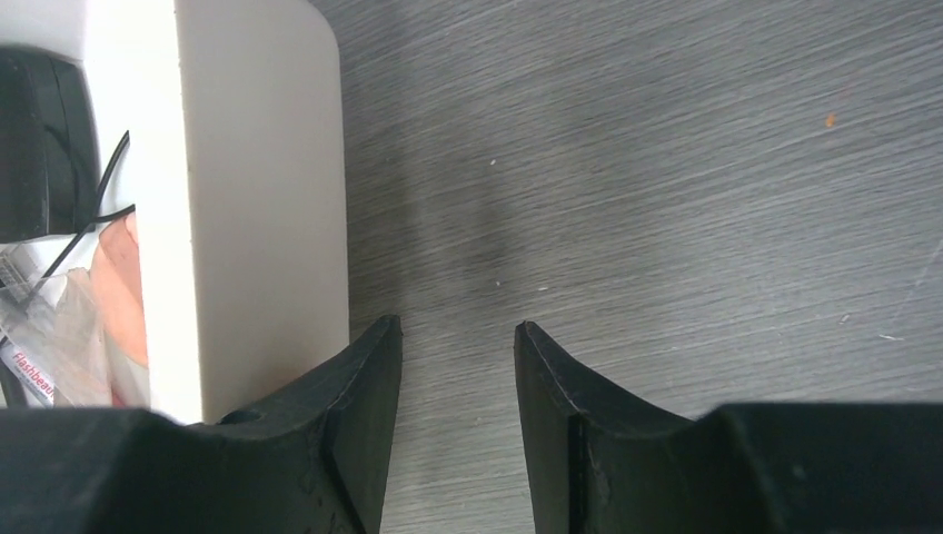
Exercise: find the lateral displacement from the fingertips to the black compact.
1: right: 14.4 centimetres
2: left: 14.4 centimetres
2: left: 14.4 centimetres

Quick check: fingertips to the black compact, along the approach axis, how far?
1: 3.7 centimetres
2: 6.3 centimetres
2: 6.3 centimetres

